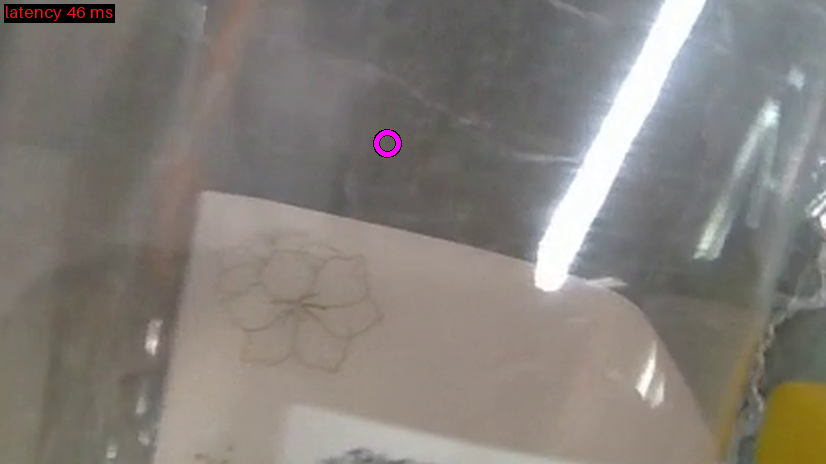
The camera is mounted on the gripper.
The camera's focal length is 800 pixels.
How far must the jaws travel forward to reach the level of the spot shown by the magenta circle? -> 3.0 cm along the approach axis.
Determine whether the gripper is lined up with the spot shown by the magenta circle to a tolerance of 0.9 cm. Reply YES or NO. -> NO
